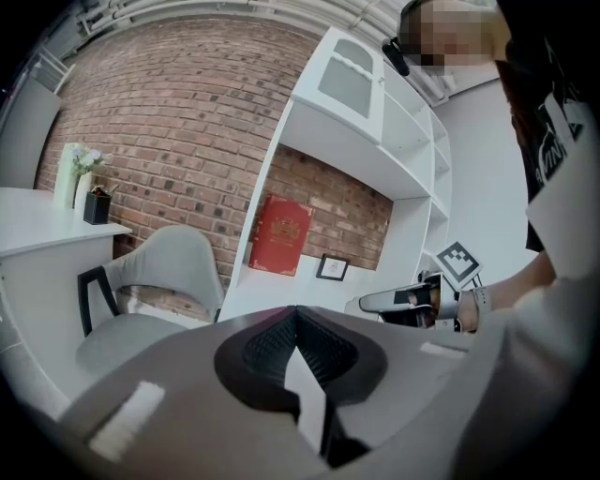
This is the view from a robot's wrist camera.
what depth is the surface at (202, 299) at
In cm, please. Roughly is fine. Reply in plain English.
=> It's 50cm away.
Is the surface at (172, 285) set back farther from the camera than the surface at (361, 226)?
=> No
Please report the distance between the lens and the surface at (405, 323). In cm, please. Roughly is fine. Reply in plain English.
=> The depth is 17cm.
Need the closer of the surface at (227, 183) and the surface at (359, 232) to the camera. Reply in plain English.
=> The surface at (227, 183) is closest.
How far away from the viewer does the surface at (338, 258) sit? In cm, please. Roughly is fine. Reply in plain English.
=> 64cm.
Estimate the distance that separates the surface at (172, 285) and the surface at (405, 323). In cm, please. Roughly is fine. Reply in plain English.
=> 76cm
